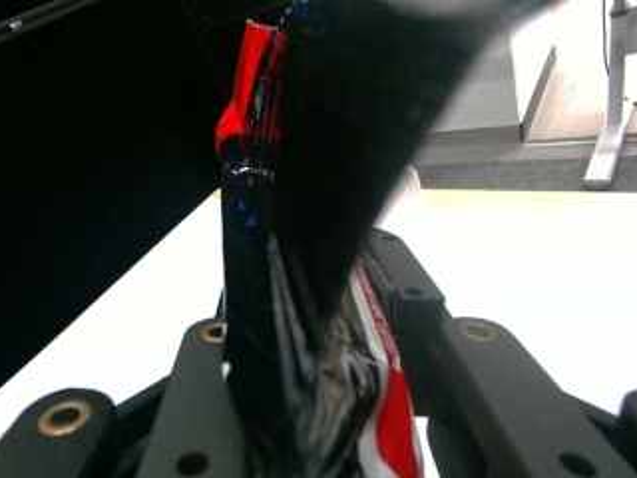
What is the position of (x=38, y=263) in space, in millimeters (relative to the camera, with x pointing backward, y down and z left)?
(-1108, 67, 756)

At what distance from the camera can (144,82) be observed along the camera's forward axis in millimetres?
1307

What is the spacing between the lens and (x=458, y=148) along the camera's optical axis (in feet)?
5.87

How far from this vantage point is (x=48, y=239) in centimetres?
112.5

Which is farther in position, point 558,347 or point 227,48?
point 227,48

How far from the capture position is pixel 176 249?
0.61 m

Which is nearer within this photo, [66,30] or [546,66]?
[66,30]

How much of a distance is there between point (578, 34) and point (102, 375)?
2.38 meters

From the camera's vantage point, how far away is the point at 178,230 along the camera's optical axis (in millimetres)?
657

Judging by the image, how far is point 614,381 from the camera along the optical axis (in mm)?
290

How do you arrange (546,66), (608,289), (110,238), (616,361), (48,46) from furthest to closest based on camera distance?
(546,66)
(110,238)
(48,46)
(608,289)
(616,361)

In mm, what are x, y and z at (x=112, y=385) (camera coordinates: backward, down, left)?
(-431, 152, 214)

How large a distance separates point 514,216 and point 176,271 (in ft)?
1.34

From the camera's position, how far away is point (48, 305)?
3.742ft

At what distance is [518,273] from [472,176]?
1.32m

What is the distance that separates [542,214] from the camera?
434 mm

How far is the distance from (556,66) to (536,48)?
0.32m
